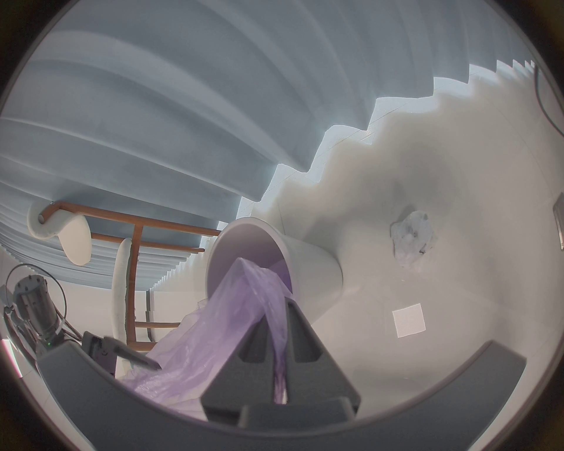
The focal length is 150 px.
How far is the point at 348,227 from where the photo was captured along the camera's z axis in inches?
14.79

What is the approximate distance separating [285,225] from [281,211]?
5.8 cm

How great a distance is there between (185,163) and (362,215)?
0.479m

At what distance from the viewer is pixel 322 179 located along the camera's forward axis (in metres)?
0.451

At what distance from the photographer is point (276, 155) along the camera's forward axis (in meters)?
0.402

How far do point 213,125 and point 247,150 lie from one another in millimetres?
126

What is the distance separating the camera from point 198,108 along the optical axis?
27.6cm

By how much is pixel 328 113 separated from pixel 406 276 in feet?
1.503

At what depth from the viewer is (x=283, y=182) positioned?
1.830 feet

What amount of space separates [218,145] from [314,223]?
0.352m

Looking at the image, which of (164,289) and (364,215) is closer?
(364,215)

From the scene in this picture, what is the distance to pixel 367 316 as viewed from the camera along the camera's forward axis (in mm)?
297

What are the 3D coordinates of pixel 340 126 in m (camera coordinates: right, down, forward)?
(0.197, -0.332, 0.431)

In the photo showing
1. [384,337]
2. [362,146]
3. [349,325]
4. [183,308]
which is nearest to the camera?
[384,337]

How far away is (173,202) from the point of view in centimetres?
47.3

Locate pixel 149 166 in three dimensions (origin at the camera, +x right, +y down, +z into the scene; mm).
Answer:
(-412, -188, 362)

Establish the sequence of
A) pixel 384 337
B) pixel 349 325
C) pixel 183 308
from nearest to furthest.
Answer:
pixel 384 337 → pixel 349 325 → pixel 183 308

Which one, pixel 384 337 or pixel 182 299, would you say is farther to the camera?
pixel 182 299

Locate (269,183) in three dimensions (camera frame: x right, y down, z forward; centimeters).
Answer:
(-4.4, -16.1, 56.3)

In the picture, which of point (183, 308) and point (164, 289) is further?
point (164, 289)

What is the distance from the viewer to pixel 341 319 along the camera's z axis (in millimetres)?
334

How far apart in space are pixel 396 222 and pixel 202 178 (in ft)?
1.700

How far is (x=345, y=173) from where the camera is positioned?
0.406 metres
